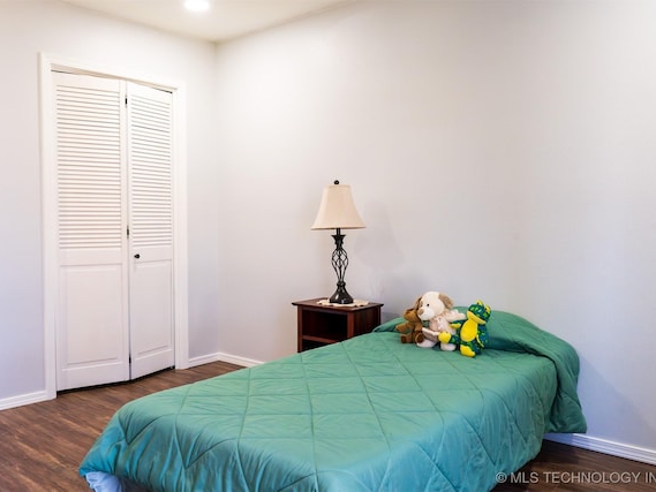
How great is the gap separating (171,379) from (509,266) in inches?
102

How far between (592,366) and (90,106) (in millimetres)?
3553

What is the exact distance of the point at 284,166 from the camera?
398 cm

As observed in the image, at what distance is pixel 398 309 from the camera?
3361 millimetres

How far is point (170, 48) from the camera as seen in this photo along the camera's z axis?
4114mm

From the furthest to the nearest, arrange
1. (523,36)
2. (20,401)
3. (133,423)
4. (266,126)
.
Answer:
(266,126), (20,401), (523,36), (133,423)

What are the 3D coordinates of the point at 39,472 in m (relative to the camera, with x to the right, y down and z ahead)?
(-1.34, 1.06, 2.44)

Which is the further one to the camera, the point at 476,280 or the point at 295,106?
the point at 295,106

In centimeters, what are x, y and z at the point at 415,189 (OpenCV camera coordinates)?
(55, -35, 324)

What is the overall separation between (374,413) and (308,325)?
1.70 meters

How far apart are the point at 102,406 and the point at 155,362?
28.5 inches

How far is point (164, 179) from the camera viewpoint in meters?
4.11

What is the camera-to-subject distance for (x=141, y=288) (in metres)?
3.94

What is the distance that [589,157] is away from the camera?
2593 millimetres

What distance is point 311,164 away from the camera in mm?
3802

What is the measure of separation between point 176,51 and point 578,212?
127 inches

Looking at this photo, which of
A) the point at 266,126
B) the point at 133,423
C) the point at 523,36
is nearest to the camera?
the point at 133,423

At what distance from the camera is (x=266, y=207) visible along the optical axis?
4100 millimetres

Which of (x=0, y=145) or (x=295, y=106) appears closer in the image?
(x=0, y=145)

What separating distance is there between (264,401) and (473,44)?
2323mm

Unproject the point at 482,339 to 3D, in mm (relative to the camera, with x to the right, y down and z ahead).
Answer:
(747, 451, 2496)

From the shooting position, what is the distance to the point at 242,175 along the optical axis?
426 cm
